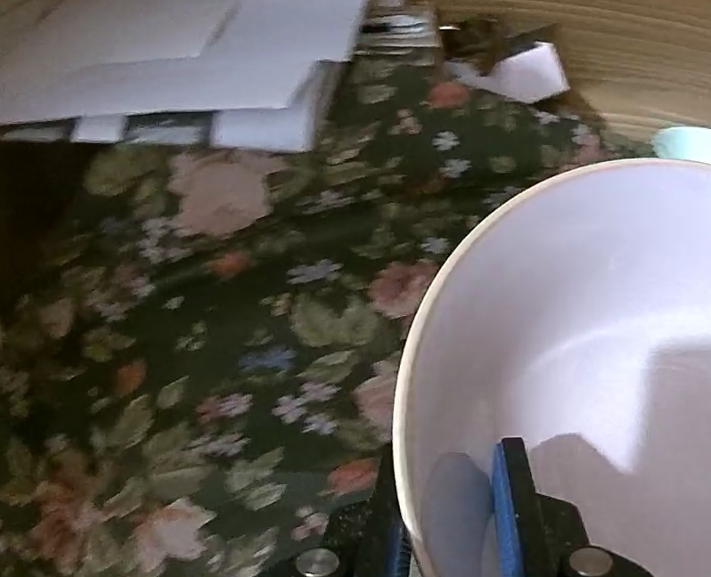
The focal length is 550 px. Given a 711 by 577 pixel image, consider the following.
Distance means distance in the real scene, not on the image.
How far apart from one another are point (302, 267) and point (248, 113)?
0.118 metres

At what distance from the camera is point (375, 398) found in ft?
0.823

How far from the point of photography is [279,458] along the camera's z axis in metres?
0.227

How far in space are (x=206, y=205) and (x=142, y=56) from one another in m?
0.087

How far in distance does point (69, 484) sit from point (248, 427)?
0.096 metres

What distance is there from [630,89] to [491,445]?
365 millimetres

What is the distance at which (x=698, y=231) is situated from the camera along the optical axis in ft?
0.455

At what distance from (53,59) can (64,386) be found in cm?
17.0

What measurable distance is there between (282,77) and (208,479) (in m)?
0.168

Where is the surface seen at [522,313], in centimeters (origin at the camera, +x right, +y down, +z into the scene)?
(4.3, 0.6, 13.7)

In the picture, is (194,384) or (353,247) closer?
(194,384)

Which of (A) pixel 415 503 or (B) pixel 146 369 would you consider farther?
(B) pixel 146 369

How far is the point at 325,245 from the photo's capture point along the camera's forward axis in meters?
0.326

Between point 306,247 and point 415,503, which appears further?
point 306,247

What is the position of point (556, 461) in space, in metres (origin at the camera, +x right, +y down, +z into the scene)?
(0.053, 0.046, 0.134)

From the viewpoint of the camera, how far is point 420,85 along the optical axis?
0.270 m

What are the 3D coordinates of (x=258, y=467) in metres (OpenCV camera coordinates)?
(-0.043, 0.075, 0.224)

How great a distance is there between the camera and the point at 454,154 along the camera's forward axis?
0.973 feet

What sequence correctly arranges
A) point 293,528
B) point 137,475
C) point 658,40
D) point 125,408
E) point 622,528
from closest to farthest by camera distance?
1. point 622,528
2. point 293,528
3. point 137,475
4. point 125,408
5. point 658,40

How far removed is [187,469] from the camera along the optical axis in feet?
0.737

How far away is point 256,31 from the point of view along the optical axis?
23.2 cm

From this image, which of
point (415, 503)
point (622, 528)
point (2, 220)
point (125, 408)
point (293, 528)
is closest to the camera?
point (415, 503)

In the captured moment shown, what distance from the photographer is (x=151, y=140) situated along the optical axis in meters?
0.217
